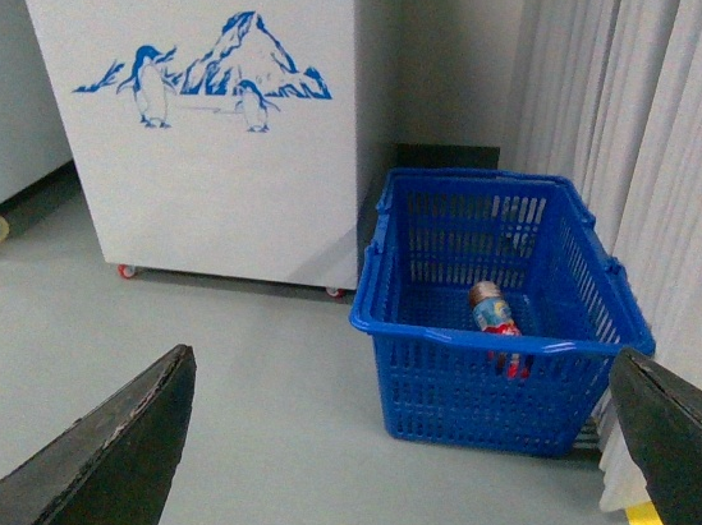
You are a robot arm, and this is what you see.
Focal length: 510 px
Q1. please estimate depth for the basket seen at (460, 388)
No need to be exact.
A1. 64 cm

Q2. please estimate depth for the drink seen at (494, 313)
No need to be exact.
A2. 84 cm

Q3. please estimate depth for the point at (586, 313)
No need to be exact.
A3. 69 cm

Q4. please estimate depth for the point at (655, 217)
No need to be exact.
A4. 54 cm

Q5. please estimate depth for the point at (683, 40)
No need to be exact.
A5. 48 cm

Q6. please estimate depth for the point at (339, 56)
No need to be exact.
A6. 71 cm

